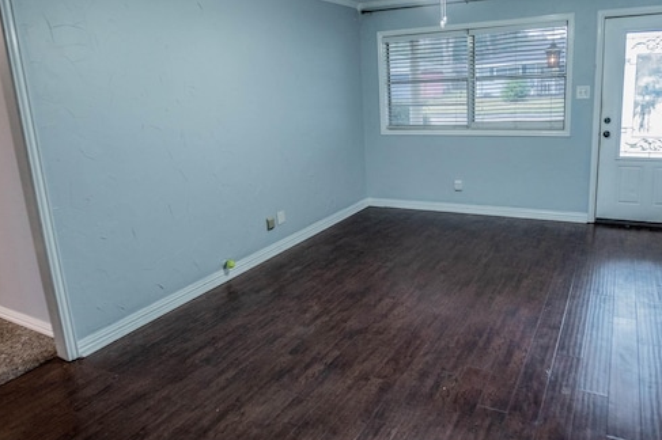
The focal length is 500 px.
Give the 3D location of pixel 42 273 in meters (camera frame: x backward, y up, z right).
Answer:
(-2.96, -0.31, -1.65)

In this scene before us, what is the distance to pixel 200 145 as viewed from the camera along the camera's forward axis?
375cm

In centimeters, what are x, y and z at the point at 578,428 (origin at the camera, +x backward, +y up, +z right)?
(-216, -92, 109)

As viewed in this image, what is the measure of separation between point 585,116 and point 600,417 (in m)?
3.45

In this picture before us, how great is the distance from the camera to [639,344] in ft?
9.09

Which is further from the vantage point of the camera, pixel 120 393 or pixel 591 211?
pixel 591 211

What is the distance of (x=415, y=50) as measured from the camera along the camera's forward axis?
556cm

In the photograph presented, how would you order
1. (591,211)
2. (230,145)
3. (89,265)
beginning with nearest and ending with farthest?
(89,265)
(230,145)
(591,211)

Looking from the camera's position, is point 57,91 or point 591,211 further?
point 591,211

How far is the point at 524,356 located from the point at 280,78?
10.1ft

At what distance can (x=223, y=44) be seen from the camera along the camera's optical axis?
3.86m

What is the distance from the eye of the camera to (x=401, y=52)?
563 centimetres

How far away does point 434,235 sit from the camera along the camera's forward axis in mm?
4906

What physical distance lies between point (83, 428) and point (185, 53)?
2.45 m

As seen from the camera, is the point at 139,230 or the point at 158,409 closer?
the point at 158,409

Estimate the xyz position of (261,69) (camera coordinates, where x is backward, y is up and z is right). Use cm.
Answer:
(-425, 129, -59)

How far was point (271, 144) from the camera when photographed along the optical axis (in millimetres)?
4438

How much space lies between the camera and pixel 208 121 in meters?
3.80

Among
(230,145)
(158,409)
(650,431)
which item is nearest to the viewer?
(650,431)

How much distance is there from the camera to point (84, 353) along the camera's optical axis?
310 cm

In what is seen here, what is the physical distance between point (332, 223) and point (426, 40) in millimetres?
2313

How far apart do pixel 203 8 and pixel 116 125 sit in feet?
3.83

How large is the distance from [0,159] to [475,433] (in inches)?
123
